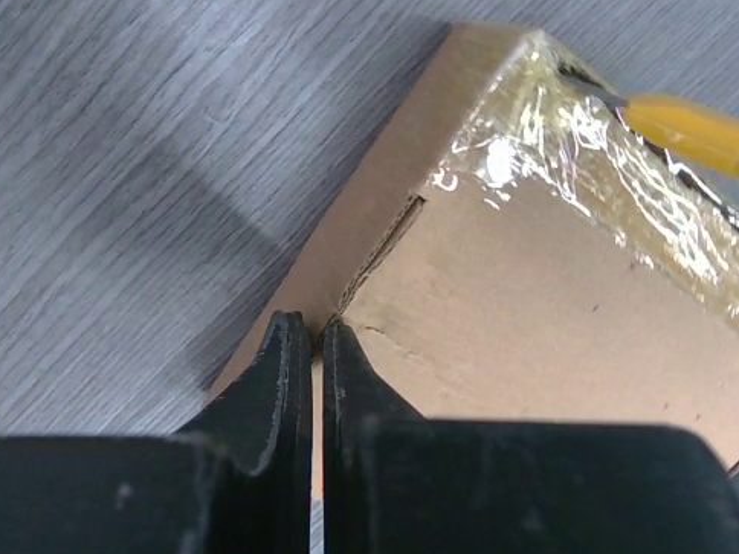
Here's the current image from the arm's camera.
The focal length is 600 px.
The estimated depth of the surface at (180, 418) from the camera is 0.183 metres.
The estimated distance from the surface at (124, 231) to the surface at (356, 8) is 0.080 metres.
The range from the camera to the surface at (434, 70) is 0.153 metres.
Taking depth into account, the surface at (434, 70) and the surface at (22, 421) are 0.149 metres apart.
